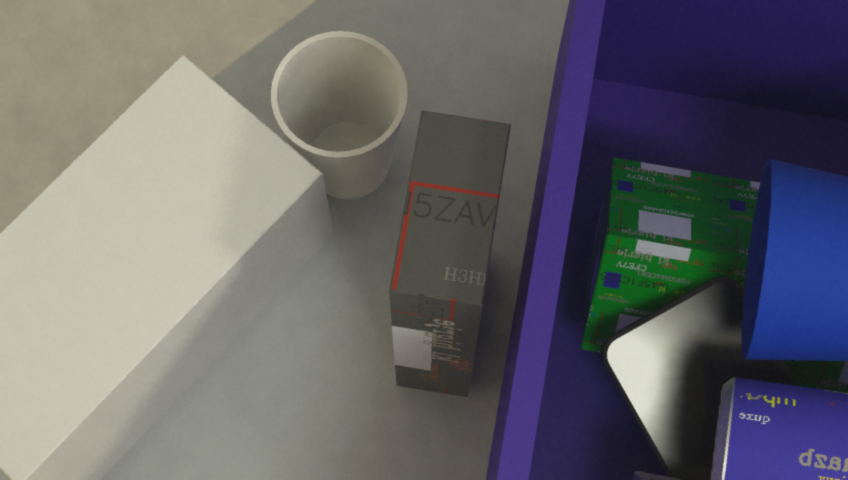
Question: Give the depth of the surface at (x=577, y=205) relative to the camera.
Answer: approx. 798 millimetres

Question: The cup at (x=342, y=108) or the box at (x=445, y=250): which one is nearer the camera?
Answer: the box

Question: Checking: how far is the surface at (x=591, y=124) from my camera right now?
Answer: approx. 813 millimetres

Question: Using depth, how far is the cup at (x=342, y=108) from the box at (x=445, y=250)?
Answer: approx. 225 millimetres

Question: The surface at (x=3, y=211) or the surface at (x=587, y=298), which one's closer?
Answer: the surface at (x=587, y=298)

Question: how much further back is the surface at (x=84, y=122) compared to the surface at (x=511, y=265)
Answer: approx. 855 millimetres

